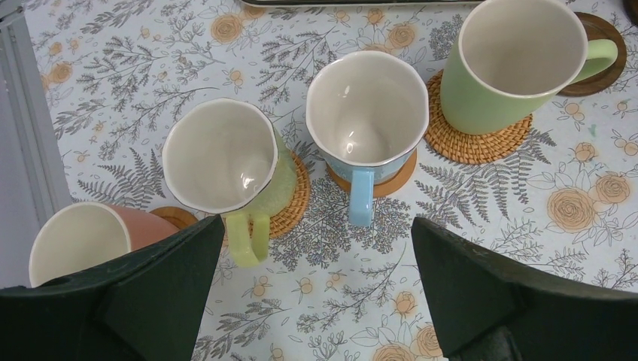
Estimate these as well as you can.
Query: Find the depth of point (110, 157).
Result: 14.6 inches
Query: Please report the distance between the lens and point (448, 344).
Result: 4.2 inches
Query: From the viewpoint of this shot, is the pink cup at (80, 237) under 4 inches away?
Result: No
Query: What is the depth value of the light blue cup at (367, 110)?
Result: 11.4 inches
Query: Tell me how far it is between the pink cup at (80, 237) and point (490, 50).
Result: 14.7 inches
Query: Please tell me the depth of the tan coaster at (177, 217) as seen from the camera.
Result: 13.3 inches
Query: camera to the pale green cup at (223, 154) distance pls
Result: 11.3 inches
